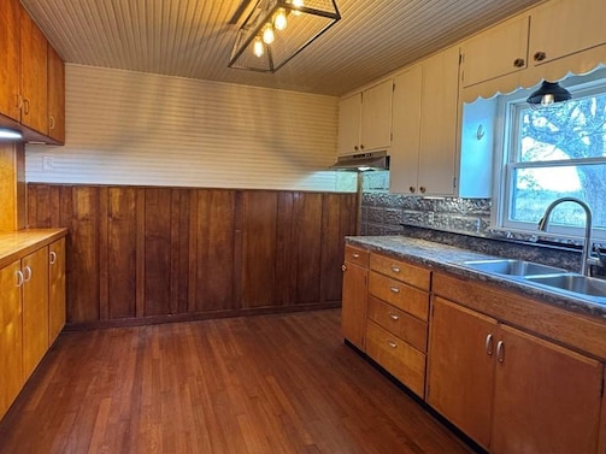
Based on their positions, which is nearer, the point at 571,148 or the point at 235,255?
the point at 571,148

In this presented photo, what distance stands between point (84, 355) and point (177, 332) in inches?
30.2

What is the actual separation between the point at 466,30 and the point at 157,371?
3.14 meters

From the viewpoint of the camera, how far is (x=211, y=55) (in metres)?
3.05

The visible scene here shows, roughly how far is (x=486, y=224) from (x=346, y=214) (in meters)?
1.80

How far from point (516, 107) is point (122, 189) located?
3.31 metres

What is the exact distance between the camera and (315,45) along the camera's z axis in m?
2.77

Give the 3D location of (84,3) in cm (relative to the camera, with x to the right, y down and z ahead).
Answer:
(-129, -132, 218)

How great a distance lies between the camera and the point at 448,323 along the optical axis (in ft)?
7.12

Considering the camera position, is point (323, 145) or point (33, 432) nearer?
point (33, 432)

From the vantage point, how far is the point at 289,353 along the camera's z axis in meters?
3.15

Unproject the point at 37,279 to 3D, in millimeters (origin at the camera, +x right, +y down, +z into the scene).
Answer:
(-1775, 352, 2534)

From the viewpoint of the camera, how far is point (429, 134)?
2.85m

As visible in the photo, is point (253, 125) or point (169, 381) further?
point (253, 125)

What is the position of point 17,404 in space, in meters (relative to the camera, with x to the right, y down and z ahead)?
(-1.71, 1.06, 2.30)

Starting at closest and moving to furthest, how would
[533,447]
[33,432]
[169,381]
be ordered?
[533,447]
[33,432]
[169,381]

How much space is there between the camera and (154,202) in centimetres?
362

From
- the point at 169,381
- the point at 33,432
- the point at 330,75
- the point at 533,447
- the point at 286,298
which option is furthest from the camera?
the point at 286,298

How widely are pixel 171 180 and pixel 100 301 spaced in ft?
4.26

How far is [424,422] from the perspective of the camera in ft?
7.53

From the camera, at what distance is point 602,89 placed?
2143 millimetres

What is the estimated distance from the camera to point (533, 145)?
8.43 feet

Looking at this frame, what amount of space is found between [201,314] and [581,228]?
10.5 feet
